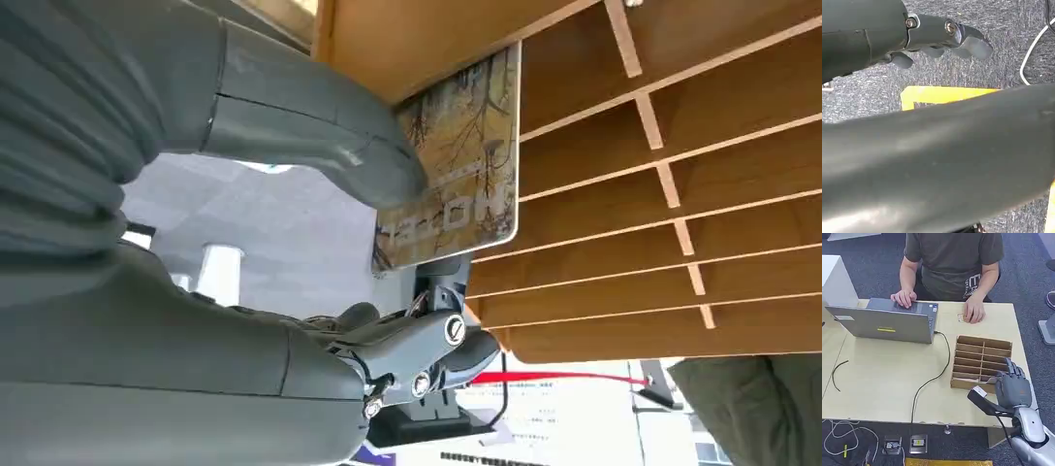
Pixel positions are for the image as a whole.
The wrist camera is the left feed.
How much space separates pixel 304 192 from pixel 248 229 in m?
0.687

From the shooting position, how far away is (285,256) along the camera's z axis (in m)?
3.052

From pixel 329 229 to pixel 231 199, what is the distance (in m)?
0.592

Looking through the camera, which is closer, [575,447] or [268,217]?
[268,217]

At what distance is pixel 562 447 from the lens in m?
5.015

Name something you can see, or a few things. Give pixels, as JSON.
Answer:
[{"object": "card", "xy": [455, 165]}]

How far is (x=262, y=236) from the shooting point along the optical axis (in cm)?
268.6

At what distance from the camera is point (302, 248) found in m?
2.896

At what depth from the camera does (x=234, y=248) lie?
9.516 ft

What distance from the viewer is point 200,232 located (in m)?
2.621

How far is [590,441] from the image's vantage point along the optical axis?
4.838 metres

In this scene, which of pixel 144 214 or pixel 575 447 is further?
pixel 575 447

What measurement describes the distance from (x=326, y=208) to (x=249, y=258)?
47.07 inches

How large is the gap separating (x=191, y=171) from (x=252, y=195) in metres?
0.305

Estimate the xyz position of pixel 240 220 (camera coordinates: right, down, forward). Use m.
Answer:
(-0.998, -0.092, 2.439)

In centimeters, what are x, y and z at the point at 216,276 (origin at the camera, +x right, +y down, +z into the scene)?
(-128.9, 26.8, 276.9)

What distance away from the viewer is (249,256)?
10.034 ft
